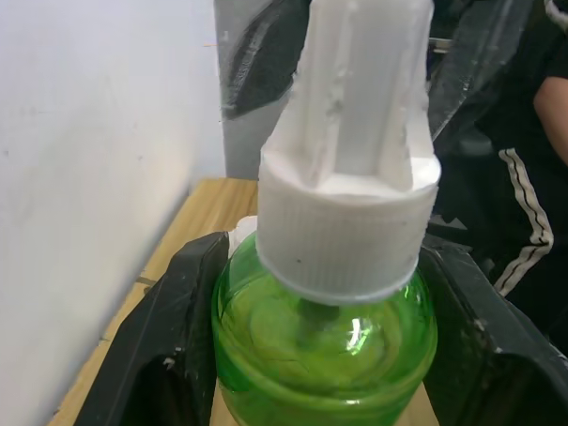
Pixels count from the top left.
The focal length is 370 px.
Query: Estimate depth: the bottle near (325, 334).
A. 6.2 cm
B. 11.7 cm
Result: A
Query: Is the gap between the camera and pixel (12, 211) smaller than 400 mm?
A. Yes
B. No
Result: A
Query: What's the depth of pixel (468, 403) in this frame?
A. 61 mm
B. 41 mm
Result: A
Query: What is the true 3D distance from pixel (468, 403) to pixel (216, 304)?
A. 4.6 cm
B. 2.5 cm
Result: A
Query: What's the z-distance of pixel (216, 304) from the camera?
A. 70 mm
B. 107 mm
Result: A
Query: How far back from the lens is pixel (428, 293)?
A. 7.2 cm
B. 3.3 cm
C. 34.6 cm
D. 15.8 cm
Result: A
